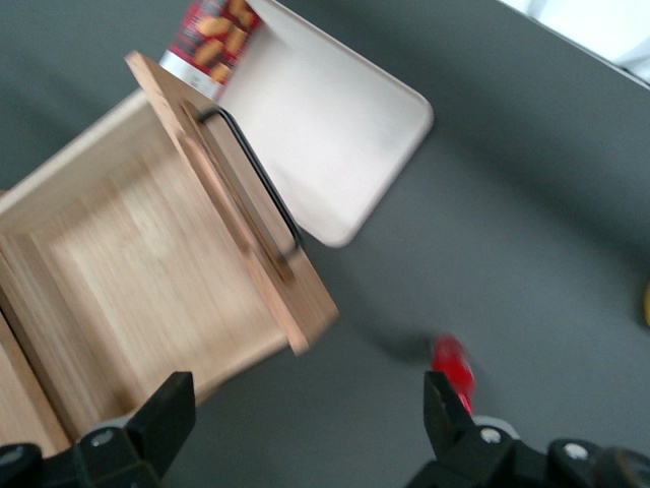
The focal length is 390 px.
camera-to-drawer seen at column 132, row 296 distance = 42.1 cm
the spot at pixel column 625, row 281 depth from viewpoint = 55.5 cm
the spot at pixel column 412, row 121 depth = 59.6 cm
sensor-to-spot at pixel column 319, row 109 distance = 62.3 cm
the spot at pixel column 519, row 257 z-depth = 58.2 cm
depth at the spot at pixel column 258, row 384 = 68.8 cm
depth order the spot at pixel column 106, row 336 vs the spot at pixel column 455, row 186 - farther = The spot at pixel column 455, row 186
